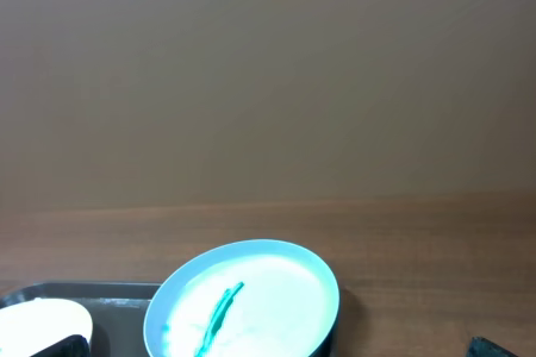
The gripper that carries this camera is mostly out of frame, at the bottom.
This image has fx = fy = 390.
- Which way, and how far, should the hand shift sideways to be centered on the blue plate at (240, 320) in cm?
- left: 3.7 centimeters
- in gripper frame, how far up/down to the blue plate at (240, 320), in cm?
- down: 17.4 centimeters
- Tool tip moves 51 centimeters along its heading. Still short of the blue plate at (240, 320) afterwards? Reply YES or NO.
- NO
